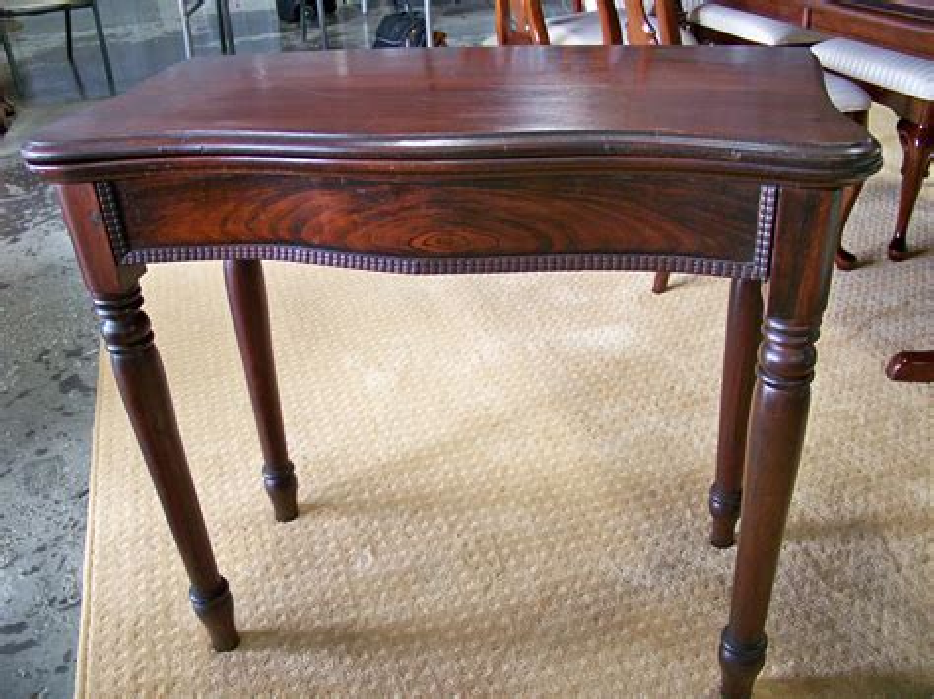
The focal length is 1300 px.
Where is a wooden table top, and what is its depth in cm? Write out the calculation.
Position in the image: (479, 107)
Edges: (24, 148), (864, 130)
Size in the image = sqrt((864 - 24)**2 + (148 - 130)**2) = 840 px
Actual size ~ 89.8 cm
Depth = focal length * actual size / size in the image = 1300 * 89.8 / 840 = 139.0 cm
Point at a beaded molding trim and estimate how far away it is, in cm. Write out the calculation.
Position in the image: (458, 266)
Edges: (115, 249), (765, 254)
Size in the image = sqrt((765 - 115)**2 + (254 - 249)**2) = 650 px
Actual size ~ 68.5 cm
Depth = focal length * actual size / size in the image = 1300 * 68.5 / 650 = 137.0 cm
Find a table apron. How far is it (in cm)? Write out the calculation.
Position in the image: (450, 221)
Edges: (101, 209), (769, 227)
Size in the image = sqrt((769 - 101)**2 + (227 - 209)**2) = 668 px
Actual size ~ 70.1 cm
Depth = focal length * actual size / size in the image = 1300 * 70.1 / 668 = 136.4 cm
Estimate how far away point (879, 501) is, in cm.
198.3
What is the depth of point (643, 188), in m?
1.309
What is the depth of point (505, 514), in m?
1.997
